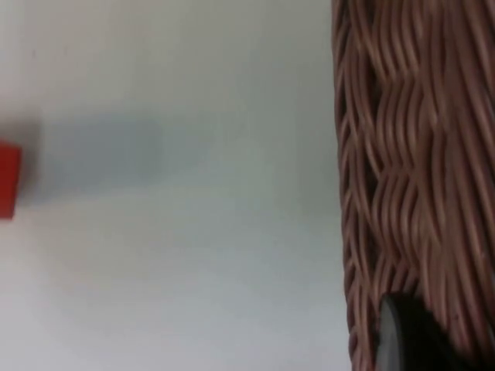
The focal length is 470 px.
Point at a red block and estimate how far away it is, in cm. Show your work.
Pixel: (9, 152)
Edges: (10, 144), (10, 219)
Apparent size = 219 - 144 = 75 px
Actual size: about 2.9 cm
Depth = focal length * actual size / apparent size = 470 * 2.9 / 75 = 18.2 cm
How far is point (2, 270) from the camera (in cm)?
20.8
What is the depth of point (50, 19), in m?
0.21
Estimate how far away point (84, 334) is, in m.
0.23
